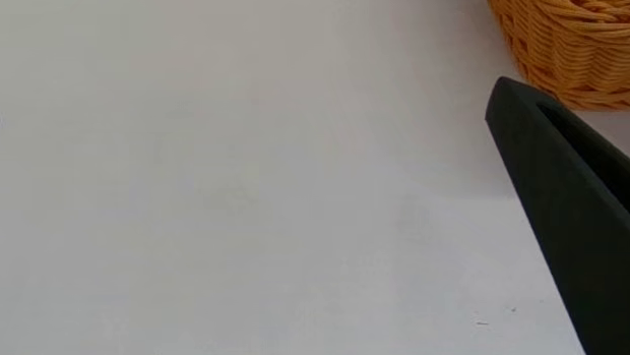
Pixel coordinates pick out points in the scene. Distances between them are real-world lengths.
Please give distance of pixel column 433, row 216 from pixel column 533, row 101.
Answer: Measured point to point, pixel column 433, row 216 and pixel column 533, row 101 are 23.3cm apart.
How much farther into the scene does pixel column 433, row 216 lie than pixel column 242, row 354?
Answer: Along the optical axis, pixel column 433, row 216 lies beyond pixel column 242, row 354 by 5.7cm.
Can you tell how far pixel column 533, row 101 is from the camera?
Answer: From the viewpoint of this photo, pixel column 533, row 101 is 11.6cm away.
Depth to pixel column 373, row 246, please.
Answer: In camera coordinates, pixel column 373, row 246 has a depth of 33.1cm.
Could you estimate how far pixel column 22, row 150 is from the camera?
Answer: From the viewpoint of this photo, pixel column 22, row 150 is 34.8cm away.
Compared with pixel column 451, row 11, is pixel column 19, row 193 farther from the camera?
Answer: no
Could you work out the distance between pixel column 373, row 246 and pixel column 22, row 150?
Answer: The distance separating pixel column 373, row 246 and pixel column 22, row 150 is roughly 19.7cm.
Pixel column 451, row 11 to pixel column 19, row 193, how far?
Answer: Going straight from pixel column 451, row 11 to pixel column 19, row 193 covers 30.1cm.
